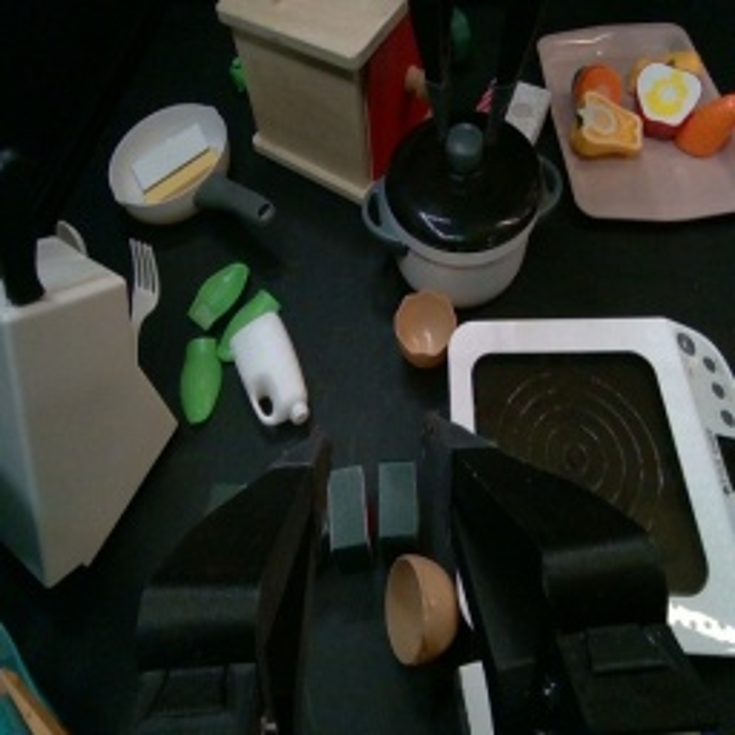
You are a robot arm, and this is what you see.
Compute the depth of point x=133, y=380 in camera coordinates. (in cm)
27.4 cm
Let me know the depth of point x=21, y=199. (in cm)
19.9 cm
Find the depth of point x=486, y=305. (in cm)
33.4 cm
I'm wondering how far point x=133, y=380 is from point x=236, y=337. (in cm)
7.1 cm
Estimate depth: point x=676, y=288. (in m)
0.323 m
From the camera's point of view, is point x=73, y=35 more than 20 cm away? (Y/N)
Y
